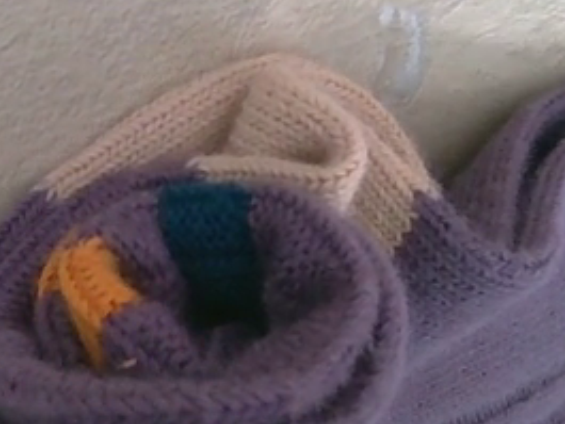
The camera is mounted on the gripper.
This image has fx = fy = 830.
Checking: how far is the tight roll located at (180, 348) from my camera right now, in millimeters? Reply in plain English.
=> The camera sees the tight roll located at (180, 348) at a depth of 77 millimeters.
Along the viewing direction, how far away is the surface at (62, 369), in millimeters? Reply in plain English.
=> From the viewpoint of this photo, the surface at (62, 369) is 74 millimeters away.
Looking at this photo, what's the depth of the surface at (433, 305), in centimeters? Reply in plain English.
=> Looking through the camera, the surface at (433, 305) is about 10.6 centimeters away.
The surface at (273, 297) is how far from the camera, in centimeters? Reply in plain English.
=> The distance from the camera to the surface at (273, 297) is 8.9 centimeters.
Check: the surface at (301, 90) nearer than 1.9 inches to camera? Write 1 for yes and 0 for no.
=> 0
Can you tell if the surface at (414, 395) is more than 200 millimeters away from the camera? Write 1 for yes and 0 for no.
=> 0
